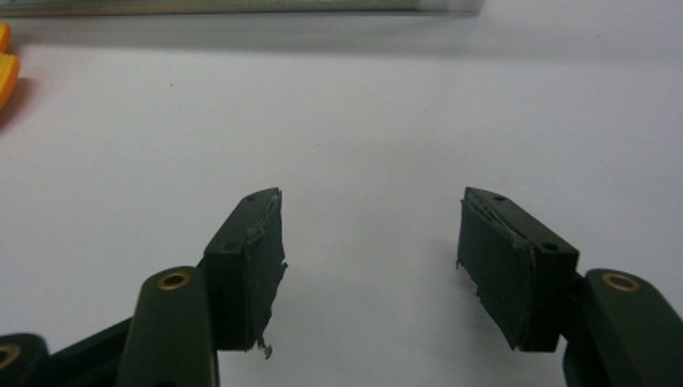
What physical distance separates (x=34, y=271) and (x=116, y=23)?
0.725ft

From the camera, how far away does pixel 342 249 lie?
0.425ft

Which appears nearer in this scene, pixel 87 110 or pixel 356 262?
pixel 356 262

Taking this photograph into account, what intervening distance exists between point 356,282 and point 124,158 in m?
0.14

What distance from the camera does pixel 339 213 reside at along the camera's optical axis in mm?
138

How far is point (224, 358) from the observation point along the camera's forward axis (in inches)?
4.47

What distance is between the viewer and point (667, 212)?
113 millimetres

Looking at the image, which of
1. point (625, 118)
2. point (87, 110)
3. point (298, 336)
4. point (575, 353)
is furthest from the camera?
point (87, 110)

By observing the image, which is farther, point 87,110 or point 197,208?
point 87,110

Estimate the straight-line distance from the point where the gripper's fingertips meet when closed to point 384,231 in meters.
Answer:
0.02

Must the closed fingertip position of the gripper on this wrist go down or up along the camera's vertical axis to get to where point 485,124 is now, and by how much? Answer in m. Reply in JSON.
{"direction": "up", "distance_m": 0.035}

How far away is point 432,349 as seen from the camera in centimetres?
10.5

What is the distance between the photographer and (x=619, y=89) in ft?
0.47

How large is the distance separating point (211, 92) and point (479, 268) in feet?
0.58

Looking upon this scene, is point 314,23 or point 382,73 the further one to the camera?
point 314,23

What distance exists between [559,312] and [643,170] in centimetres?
9.0

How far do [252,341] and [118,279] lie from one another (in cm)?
10.1

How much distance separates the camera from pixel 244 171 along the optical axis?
161mm

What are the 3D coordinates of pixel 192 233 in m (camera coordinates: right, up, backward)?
(-0.063, -0.017, -0.148)

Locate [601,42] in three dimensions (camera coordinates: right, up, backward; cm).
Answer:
(12.1, 7.0, -16.1)

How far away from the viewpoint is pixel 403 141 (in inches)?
5.99

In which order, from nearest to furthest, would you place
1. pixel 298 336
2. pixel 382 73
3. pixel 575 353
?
pixel 575 353
pixel 298 336
pixel 382 73

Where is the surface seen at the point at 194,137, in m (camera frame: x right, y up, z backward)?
(-0.077, 0.029, -0.182)

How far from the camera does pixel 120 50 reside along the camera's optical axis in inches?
10.04

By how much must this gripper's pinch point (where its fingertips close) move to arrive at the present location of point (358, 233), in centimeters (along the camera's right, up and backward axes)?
(-0.2, -0.8, -1.9)

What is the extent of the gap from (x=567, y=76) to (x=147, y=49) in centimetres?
26.1

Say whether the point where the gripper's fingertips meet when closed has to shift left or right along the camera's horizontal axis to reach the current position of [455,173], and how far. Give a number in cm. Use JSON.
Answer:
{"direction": "right", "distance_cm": 3.6}
